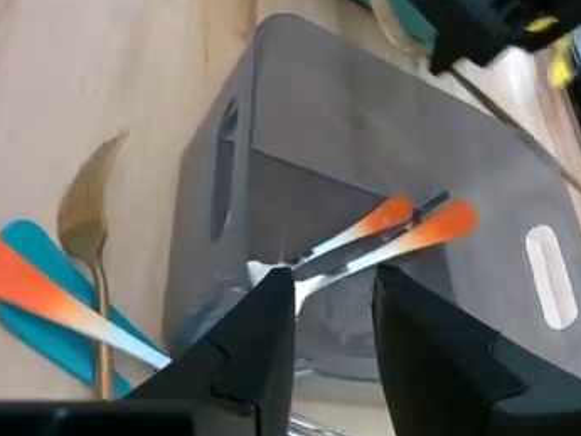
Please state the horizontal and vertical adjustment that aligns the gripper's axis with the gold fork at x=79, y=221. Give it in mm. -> Shift 92 millimeters left and 30 millimeters down.
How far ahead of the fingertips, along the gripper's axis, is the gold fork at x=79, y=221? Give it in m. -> Around 0.101 meters forward.
